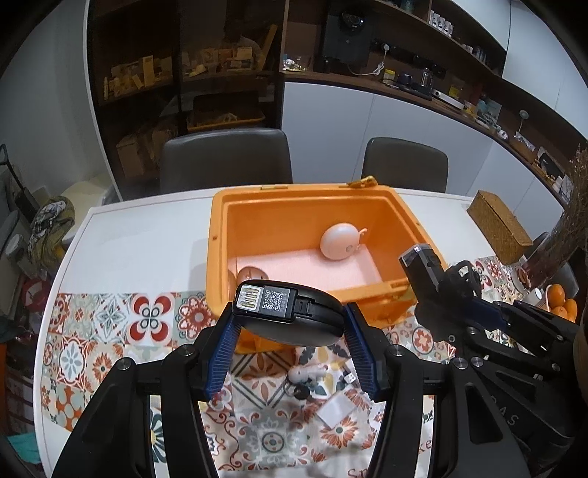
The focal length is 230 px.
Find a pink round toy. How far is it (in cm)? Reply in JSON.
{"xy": [340, 240], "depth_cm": 36.7}
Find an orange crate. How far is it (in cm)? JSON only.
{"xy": [217, 254], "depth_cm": 23.3}
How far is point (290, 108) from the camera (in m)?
0.76
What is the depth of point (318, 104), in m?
0.77
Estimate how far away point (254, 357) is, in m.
0.30
